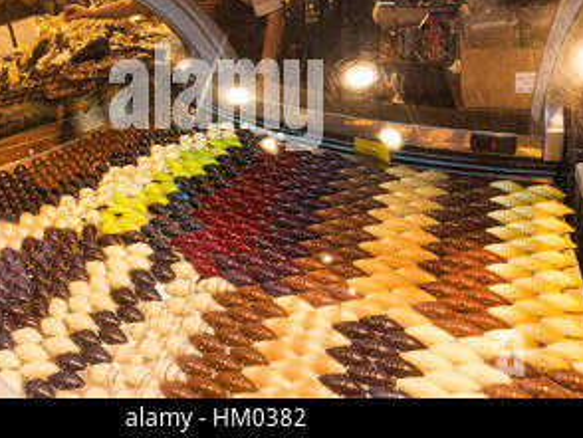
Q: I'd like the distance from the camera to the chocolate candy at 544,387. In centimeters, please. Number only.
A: 64.6
